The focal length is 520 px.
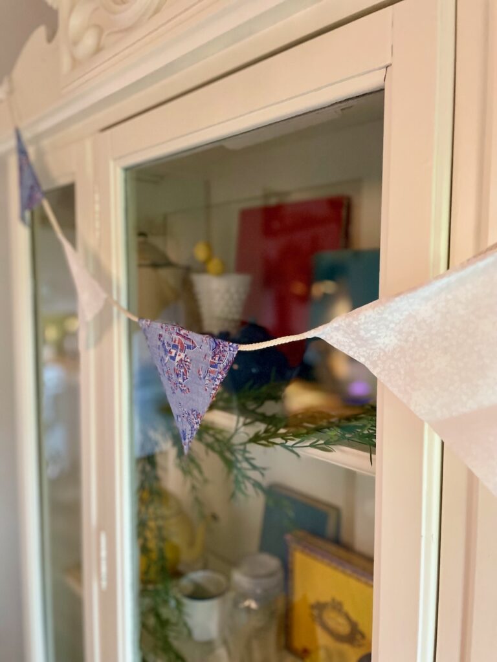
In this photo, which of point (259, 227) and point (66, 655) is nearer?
point (259, 227)

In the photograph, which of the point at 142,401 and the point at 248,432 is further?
the point at 142,401

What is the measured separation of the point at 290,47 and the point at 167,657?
3.27 ft

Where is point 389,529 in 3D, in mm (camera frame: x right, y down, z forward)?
(133, 187, 484)

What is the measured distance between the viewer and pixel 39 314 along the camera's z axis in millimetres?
1135

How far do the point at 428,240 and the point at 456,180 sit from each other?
5 centimetres

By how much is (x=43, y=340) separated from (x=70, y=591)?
559mm

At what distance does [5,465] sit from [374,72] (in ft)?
4.03

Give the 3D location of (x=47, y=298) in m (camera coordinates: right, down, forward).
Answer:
(-0.44, -0.07, 1.12)

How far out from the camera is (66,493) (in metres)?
1.13

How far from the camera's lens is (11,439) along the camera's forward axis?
4.16ft

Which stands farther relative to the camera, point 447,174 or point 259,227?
point 259,227

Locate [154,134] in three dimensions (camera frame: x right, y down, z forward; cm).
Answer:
(-13, -27, 71)

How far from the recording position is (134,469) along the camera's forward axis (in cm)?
89

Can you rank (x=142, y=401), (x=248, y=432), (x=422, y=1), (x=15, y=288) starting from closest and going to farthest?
(x=422, y=1)
(x=248, y=432)
(x=142, y=401)
(x=15, y=288)

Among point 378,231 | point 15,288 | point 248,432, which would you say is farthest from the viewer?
point 15,288

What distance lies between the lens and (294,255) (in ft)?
2.84

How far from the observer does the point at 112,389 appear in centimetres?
85

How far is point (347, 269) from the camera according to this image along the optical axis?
729mm

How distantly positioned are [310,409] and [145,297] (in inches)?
13.8

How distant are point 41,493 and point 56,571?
7.1 inches

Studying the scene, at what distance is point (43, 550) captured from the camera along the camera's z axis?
45.6 inches

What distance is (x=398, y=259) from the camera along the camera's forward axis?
18.0 inches
